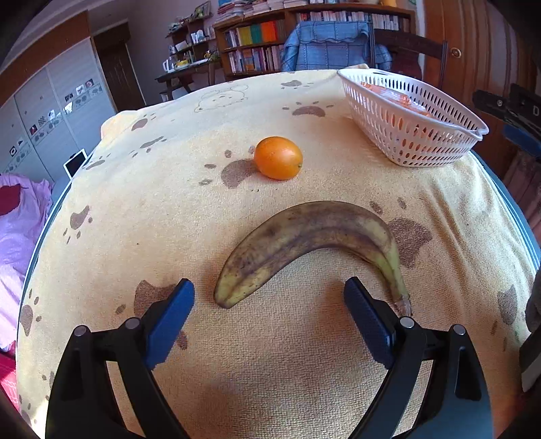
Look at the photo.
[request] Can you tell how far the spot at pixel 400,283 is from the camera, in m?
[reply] 0.105 m.
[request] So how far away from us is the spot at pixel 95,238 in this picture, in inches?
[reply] 6.7 in.
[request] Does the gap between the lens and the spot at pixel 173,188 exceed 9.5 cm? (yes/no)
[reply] Yes.
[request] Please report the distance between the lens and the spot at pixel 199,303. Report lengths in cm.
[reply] 12.2 cm.
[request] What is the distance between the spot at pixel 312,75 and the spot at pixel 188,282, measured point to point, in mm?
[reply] 471 mm.
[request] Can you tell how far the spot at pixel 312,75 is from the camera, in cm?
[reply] 37.2 cm.
